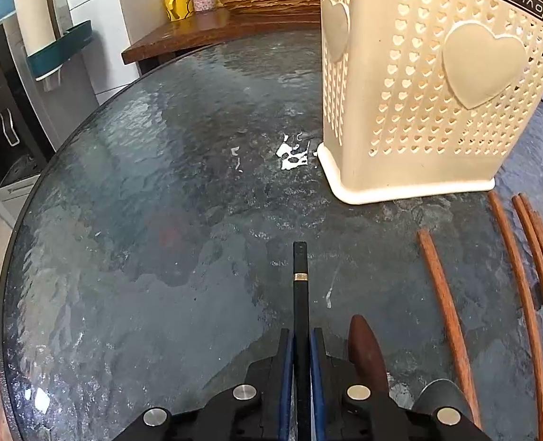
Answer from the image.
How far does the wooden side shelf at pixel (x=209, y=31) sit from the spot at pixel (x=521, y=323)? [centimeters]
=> About 70.7 centimeters.
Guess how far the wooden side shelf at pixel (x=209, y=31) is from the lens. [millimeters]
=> About 542 millimeters.
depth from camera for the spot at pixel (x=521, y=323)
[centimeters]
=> About 11.2 centimeters.
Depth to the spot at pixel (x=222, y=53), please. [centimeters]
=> About 39.5 centimeters.
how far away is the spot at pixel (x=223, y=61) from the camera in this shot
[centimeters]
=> About 36.7 centimeters.
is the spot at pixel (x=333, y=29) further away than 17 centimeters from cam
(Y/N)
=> N.
